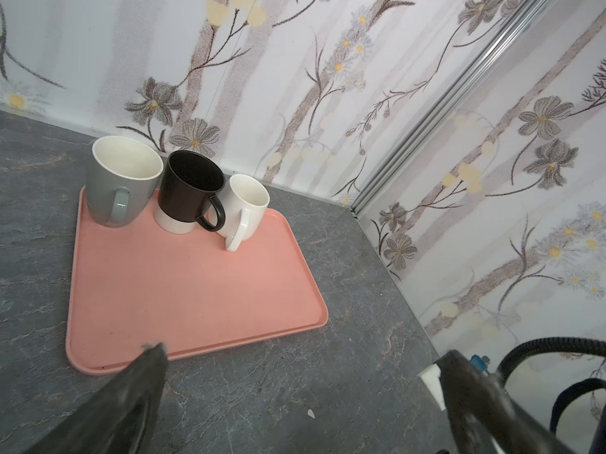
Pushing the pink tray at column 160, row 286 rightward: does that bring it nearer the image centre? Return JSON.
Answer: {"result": "yes"}
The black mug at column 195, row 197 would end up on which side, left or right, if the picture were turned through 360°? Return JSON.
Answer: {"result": "left"}
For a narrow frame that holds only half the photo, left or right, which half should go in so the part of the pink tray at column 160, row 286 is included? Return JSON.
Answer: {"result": "left"}
